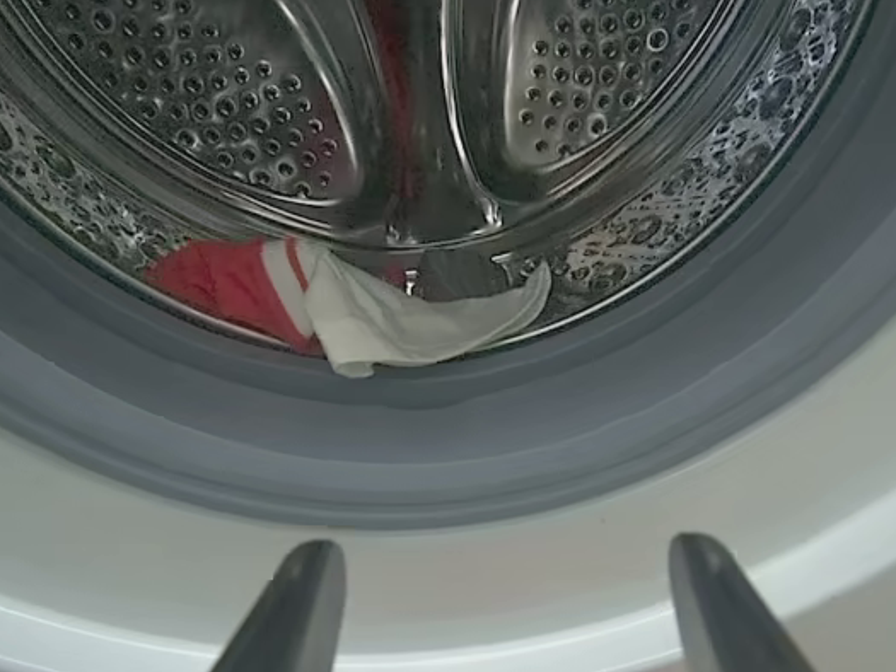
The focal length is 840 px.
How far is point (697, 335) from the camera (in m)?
0.24
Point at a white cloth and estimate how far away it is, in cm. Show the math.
Pixel: (374, 324)
Edges: (283, 303), (519, 328)
Size in the image = √((519 - 283)² + (328 - 303)²) = 237 px
True size ≈ 7.8 cm
Depth = focal length · true size / size in the image = 840 · 7.8 / 237 = 27.6 cm
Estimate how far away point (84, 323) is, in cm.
23.7
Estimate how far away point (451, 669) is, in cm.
29.6
